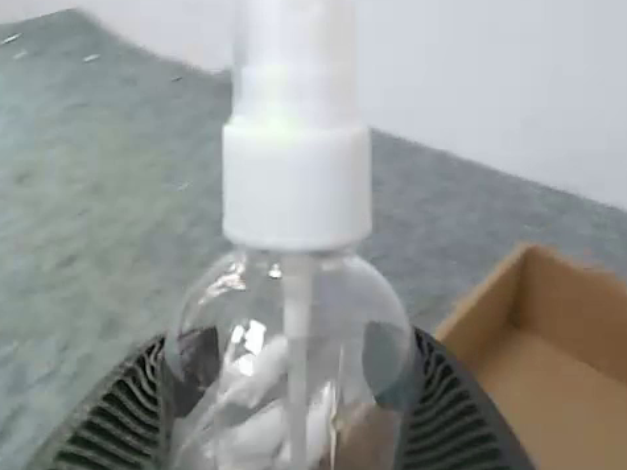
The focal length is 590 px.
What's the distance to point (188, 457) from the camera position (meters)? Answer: 0.099 meters
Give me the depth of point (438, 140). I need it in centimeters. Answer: 55.3 centimeters
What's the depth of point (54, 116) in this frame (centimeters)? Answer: 52.5 centimeters
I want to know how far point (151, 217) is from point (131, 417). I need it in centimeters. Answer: 34.7 centimeters
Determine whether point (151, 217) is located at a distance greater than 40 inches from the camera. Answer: no
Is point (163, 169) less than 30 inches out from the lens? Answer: yes
